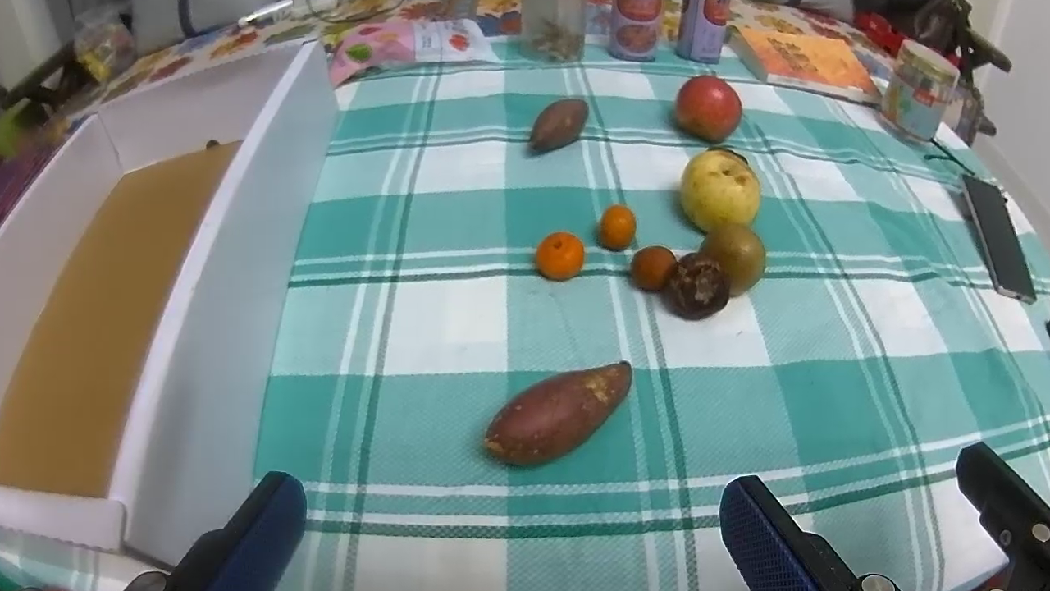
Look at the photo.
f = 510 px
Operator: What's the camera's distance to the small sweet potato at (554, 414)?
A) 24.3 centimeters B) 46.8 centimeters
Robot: A) 24.3 centimeters
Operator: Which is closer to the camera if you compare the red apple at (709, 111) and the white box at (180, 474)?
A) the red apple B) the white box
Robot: B) the white box
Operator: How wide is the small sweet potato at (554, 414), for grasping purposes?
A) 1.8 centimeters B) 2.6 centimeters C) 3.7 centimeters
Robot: C) 3.7 centimeters
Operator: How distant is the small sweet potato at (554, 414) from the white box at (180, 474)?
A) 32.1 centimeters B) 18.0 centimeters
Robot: B) 18.0 centimeters
